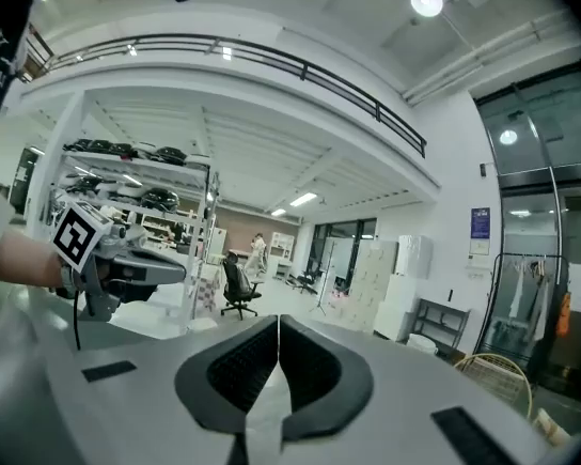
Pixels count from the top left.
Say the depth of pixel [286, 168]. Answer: 10.0 ft.
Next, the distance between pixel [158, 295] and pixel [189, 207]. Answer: 16.7 ft.
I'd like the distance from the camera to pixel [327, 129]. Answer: 5.0 ft.
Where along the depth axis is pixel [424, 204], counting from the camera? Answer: 8.1 ft.
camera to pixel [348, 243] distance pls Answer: 15.4 ft.
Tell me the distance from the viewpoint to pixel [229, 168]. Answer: 11.2 ft.
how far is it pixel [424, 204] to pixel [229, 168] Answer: 13.3 ft.
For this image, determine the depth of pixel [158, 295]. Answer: 3.9 ft.
